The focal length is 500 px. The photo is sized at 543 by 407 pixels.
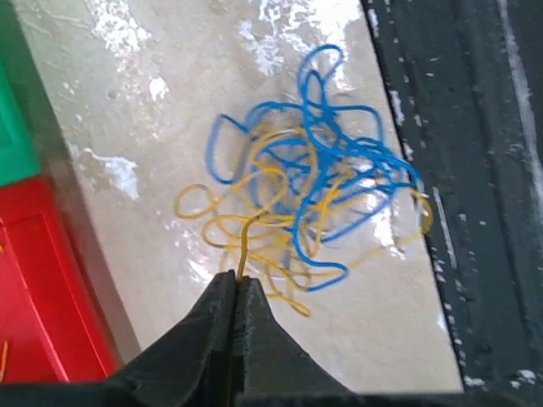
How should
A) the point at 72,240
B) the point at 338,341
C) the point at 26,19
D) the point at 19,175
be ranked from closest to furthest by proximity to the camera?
1. the point at 19,175
2. the point at 26,19
3. the point at 72,240
4. the point at 338,341

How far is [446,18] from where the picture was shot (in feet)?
0.800

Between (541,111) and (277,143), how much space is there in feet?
0.439

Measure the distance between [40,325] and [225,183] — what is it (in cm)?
11.0

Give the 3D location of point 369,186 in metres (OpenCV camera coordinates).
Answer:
(0.051, -0.009, 0.263)

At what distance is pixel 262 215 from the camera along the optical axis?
265mm

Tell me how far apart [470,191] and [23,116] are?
231 millimetres

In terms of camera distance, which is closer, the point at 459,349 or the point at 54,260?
the point at 54,260

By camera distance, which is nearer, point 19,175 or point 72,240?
point 19,175

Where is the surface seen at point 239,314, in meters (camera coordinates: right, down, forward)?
(-0.007, 0.025, 0.114)

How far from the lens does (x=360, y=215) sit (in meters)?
0.268

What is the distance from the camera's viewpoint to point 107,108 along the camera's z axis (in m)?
0.249

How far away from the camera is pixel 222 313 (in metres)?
0.112

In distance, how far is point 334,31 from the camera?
24.6 cm

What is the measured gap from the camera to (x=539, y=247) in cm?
27.3

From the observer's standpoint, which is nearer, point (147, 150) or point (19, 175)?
point (19, 175)

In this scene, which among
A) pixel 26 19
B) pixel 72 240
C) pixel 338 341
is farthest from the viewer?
pixel 338 341

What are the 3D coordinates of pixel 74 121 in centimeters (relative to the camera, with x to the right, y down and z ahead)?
(-9.8, -4.1, 24.9)

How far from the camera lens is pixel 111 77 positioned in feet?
0.805

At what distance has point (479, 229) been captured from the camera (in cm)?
27.1

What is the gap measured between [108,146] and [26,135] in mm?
41

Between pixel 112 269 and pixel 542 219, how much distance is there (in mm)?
232

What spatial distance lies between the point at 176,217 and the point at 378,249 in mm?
110
